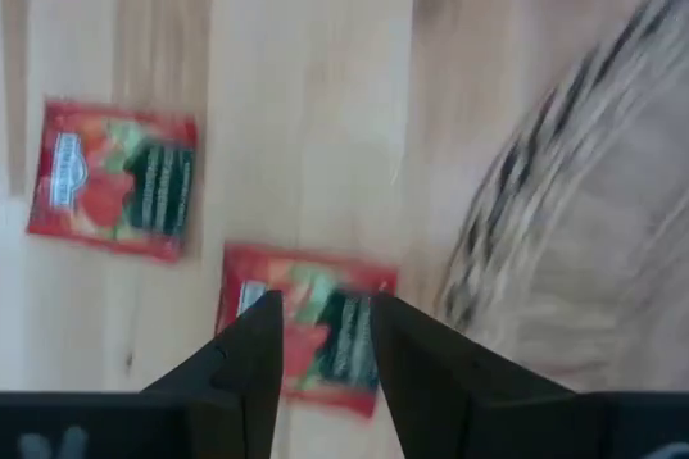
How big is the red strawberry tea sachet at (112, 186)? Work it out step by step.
Actual span ~ 6.4 cm
Endpoints: (103, 246), (124, 110)
Span in the image = sqrt((124 - 103)**2 + (246 - 110)**2) = 138 px
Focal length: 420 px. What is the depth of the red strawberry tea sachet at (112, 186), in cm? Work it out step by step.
Distance from the camera = focal length * actual span / span in the image = 420 * 6.4 / 138 = 19.5 cm
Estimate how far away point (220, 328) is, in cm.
18.6
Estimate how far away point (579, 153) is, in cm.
16.5
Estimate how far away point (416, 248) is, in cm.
17.8
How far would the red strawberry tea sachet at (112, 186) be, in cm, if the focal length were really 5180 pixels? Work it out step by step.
Distance from the camera = focal length * actual span / span in the image = 5180 * 6.4 / 138 = 240.2 cm
